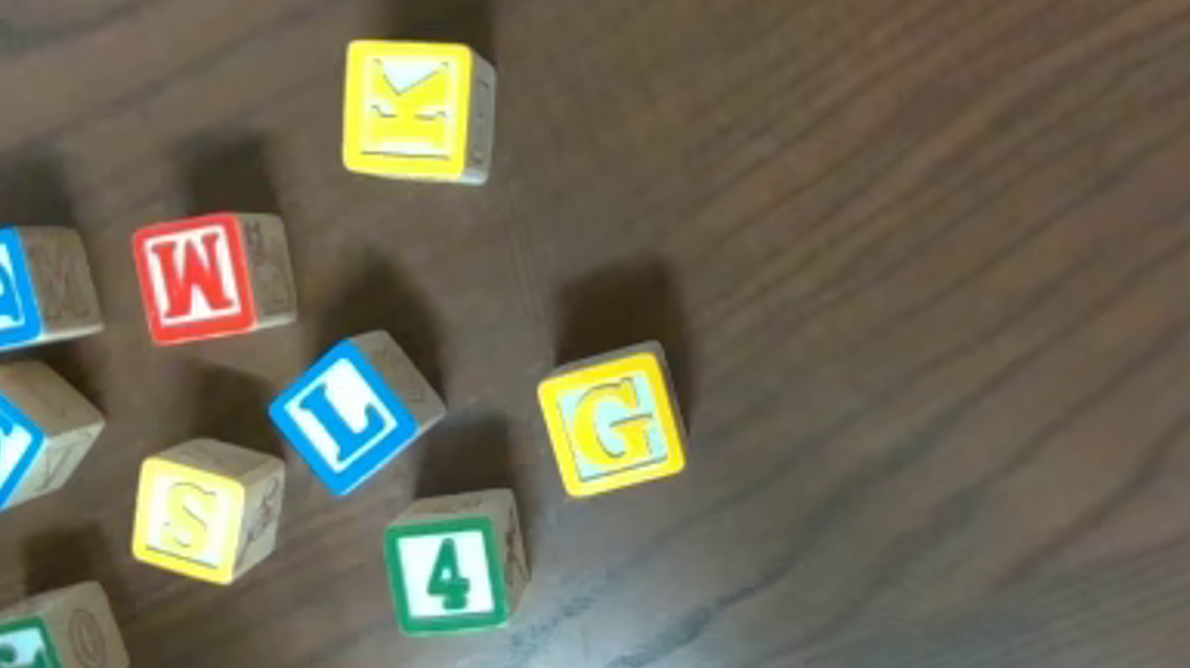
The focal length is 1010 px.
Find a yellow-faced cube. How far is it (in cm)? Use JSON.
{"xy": [208, 490], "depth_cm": 26.8}
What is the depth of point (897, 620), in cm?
27.0
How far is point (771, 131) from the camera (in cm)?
25.0
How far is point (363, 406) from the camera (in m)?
0.254
